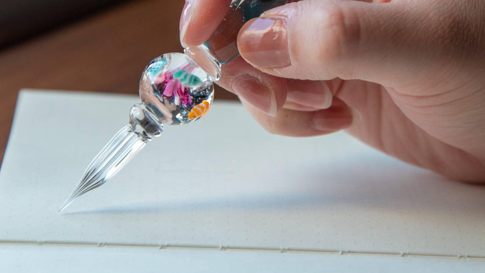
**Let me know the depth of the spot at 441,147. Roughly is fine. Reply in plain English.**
It's roughly 308 mm from the lens.

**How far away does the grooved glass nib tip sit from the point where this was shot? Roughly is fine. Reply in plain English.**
I'd say 280 mm.

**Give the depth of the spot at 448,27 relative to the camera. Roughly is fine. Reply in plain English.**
Close to 264 mm.

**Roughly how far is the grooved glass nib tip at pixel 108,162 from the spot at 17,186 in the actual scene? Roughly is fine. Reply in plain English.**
The distance is about 25 mm.

